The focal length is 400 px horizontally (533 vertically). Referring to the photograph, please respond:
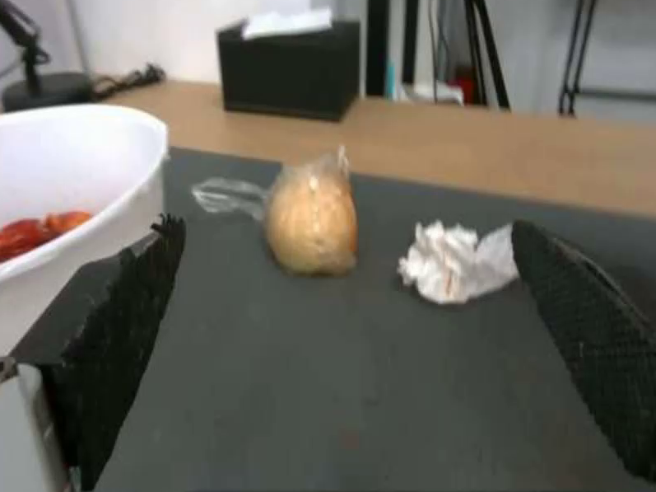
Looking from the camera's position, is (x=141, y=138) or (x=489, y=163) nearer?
(x=141, y=138)

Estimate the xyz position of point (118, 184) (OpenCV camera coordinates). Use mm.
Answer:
(-189, -42, 356)

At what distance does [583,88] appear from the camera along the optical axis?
254.8 centimetres

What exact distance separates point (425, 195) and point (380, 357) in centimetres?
20.3

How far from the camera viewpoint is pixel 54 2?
2.701 ft

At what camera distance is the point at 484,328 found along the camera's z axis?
29.0 cm

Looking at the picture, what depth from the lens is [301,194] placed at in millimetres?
328

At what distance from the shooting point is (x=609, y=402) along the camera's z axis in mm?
88

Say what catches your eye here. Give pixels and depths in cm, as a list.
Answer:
- crumpled tissue (455, 261): 30.4 cm
- small knotted bag (312, 218): 32.4 cm

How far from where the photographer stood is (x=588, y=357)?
9.4 centimetres

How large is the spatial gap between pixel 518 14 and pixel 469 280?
2.701 meters

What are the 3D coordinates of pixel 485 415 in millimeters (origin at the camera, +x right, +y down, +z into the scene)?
(94, 75, 240)

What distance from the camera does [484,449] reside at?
22.5 centimetres

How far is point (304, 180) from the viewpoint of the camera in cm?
33.0

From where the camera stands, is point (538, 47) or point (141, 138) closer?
point (141, 138)

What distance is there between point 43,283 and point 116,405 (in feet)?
0.491

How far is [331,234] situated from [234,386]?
11.7 cm

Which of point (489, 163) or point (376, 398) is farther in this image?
point (489, 163)
